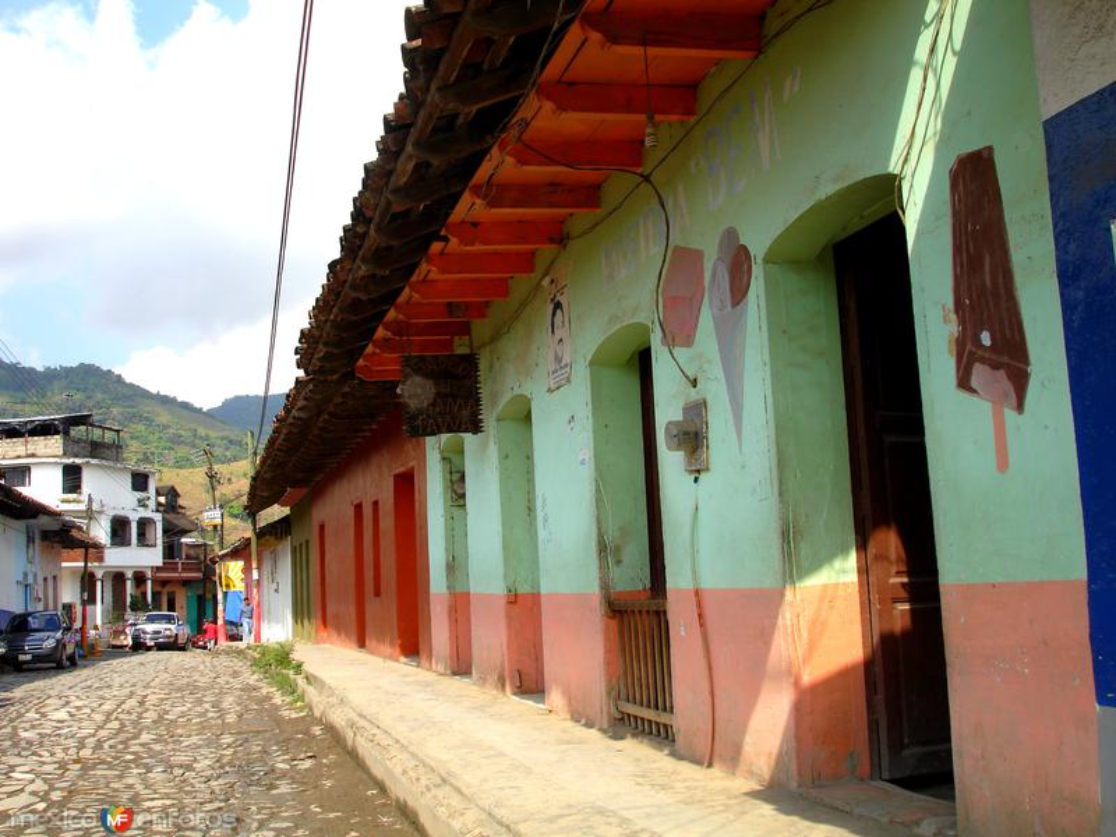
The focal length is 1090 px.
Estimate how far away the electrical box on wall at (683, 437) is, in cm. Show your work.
Endpoints: (690, 401), (690, 474)
Physical span ~ 38.1 cm
Apparent span = 474 - 401 = 73 px
Distance = focal length * physical span / apparent span = 1090 * 38.1 / 73 = 568.9 cm
